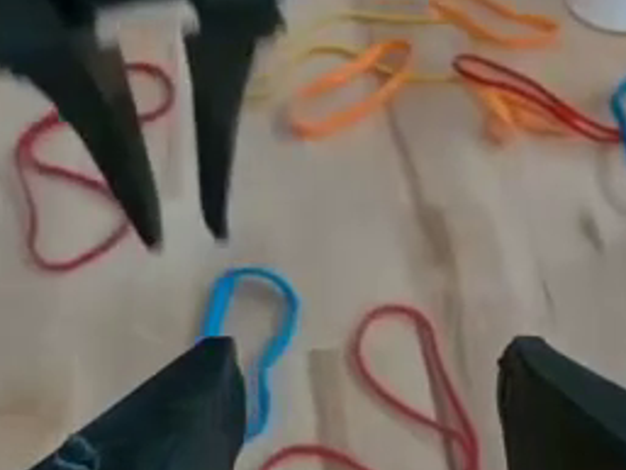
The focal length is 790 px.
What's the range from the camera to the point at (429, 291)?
319 millimeters
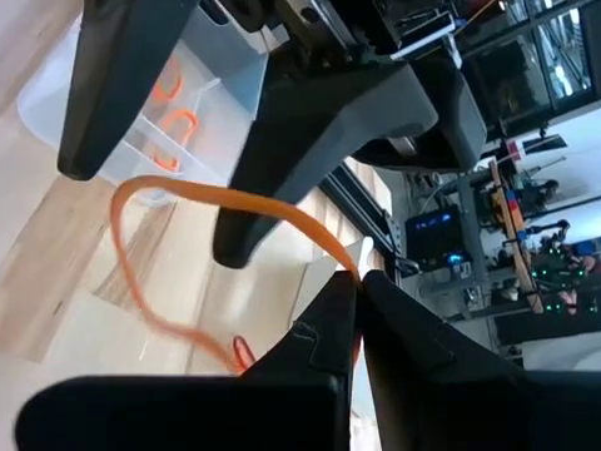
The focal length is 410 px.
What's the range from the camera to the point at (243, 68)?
439 millimeters
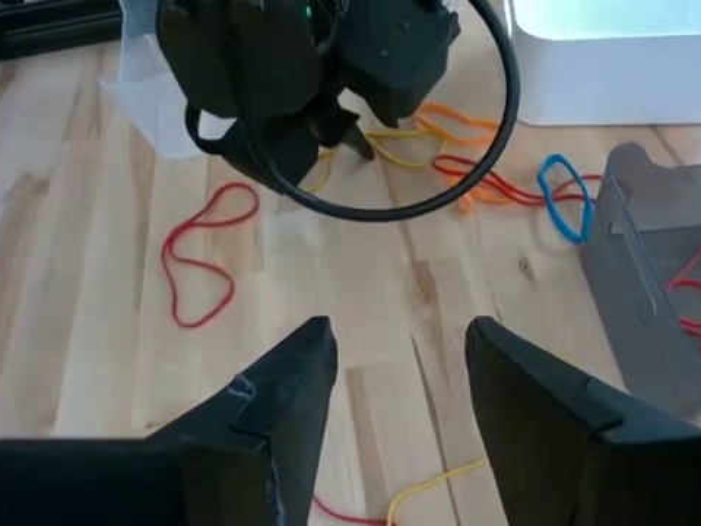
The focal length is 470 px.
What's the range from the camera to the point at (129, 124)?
434 millimeters
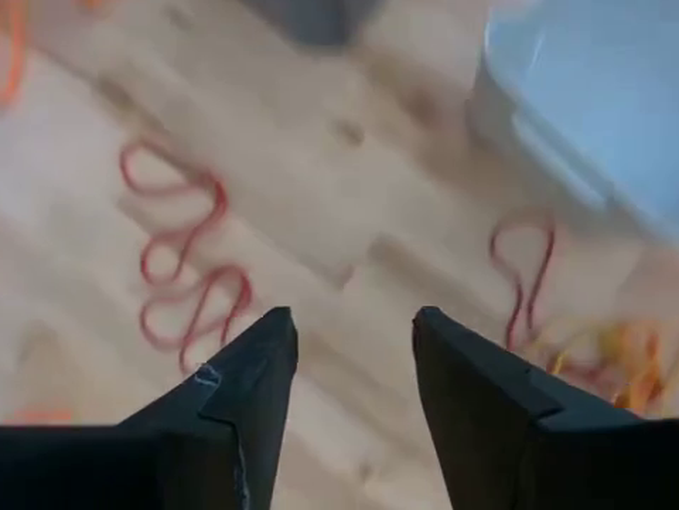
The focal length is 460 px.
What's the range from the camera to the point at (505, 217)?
276 millimeters
